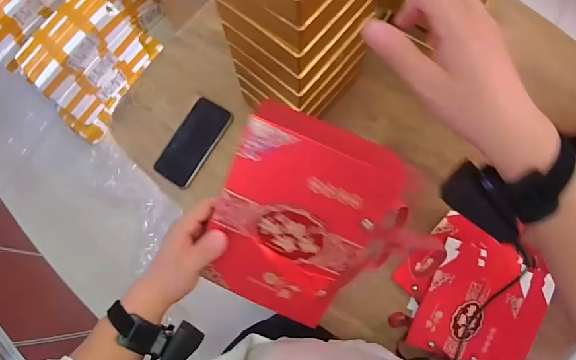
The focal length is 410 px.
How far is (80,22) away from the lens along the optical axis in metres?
1.10

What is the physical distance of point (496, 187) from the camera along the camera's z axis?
249 millimetres

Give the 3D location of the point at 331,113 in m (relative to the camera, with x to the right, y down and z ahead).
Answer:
(0.078, -0.118, 0.717)

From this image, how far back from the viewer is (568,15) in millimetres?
1481

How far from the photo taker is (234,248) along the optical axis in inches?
14.18

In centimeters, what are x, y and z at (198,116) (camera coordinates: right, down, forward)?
(-16.0, -11.1, 70.5)

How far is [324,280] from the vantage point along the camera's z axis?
14.27 inches

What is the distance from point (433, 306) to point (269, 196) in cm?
41.4

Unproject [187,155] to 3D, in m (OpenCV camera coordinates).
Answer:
(-0.175, -0.041, 0.693)

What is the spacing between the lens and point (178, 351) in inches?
15.29

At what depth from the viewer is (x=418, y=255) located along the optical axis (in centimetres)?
63.6

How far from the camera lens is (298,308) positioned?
14.89 inches

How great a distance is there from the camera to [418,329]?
599 mm
